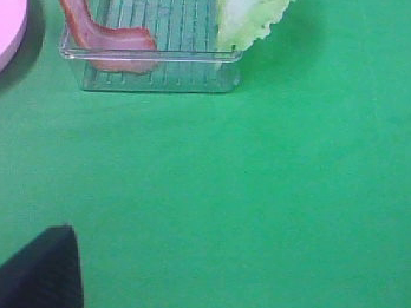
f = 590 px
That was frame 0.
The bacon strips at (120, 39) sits 18.7 inches from the camera.
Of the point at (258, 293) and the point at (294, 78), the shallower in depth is the point at (258, 293).
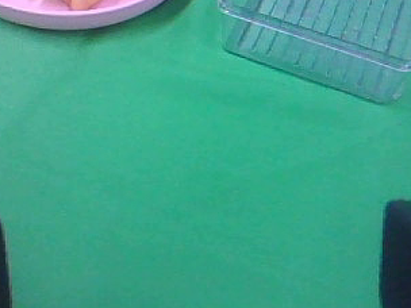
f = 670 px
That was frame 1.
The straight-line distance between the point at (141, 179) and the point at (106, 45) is 4.3 inches.
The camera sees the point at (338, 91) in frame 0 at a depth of 17.8 inches.
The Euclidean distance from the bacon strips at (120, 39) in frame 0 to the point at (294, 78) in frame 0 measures 5.6 inches.
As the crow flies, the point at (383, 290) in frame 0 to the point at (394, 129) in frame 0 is 5.0 inches.
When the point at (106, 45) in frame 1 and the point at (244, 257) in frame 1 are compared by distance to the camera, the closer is the point at (244, 257) in frame 1.
